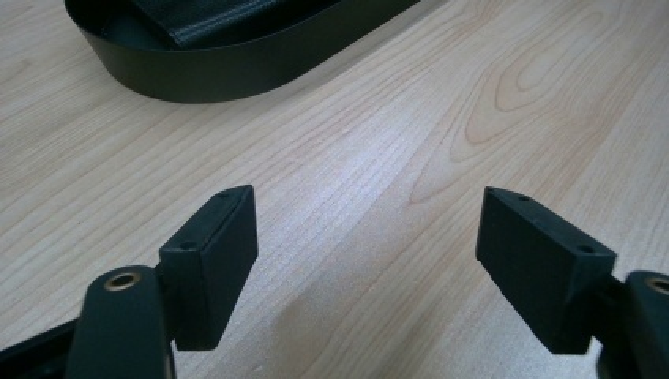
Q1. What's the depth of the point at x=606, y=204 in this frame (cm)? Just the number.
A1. 14.3

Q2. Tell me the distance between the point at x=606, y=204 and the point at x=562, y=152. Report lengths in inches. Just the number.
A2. 1.2

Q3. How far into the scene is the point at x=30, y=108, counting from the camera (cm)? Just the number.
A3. 17.7

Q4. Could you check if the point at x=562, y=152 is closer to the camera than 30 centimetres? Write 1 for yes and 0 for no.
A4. 1

